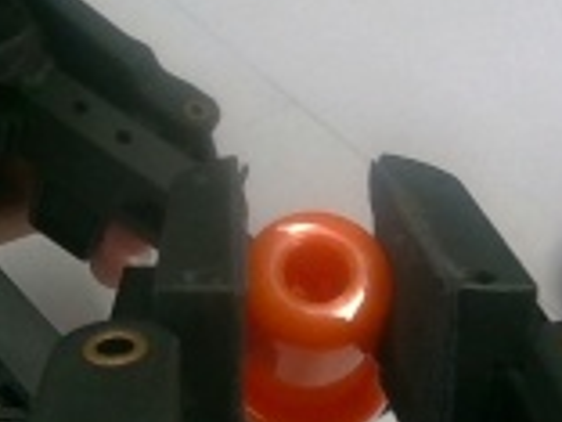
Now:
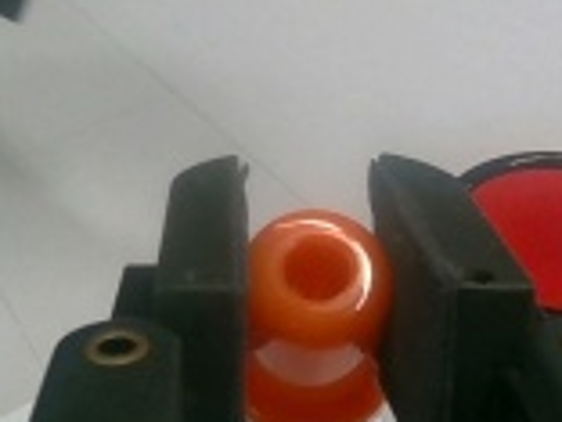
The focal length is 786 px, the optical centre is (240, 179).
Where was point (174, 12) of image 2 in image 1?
[291, 20]
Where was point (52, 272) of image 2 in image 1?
hidden
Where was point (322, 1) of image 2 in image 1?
[443, 7]
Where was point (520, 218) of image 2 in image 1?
out of view
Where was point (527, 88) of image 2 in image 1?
out of view
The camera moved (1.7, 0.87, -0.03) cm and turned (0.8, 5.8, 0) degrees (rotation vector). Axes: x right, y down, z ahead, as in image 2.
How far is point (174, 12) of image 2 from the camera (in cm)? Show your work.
Match in image 1: (291, 20)
Lens distortion: small
Corrected for the turn = (291, 20) rotated by (-0.8, -5.8, 0) degrees = (211, 32)
Parallax in x = 211 - 174 = 37 px
Pixels from centre = 211 - 240 = -29 px
Depth = (focal length * move right - pixels from centre * move ahead) / parallax = (786 * 1.7 - (-29) * (-0.03)) / 37 = (1336.2 - 0.87) / 37 = 1335.33 / 37 = 36.1 cm
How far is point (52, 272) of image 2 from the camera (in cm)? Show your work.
Match in image 1: hidden, so can't triangulate
Depth by eye ≈ 23.4 cm
